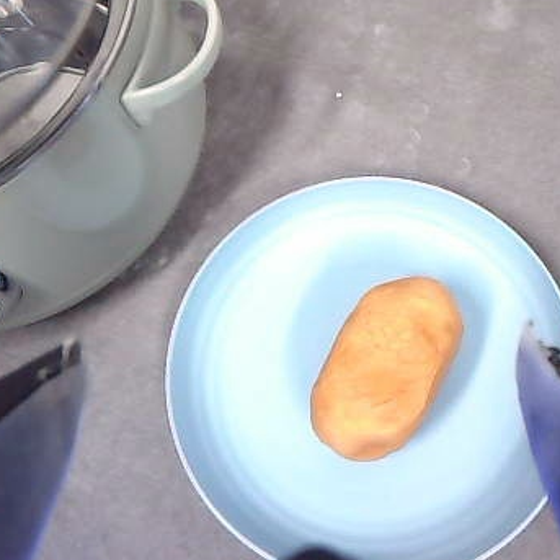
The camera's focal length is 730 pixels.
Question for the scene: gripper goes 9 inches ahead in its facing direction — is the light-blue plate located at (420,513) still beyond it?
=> no
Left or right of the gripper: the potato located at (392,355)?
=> Should be right.
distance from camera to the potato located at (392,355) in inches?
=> Roughly 12.7 inches.
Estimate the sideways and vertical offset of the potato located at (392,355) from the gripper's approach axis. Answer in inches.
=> It's 1.5 inches right and 3.9 inches down.
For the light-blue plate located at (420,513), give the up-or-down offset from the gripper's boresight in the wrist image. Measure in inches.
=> I'd say 7.1 inches down.
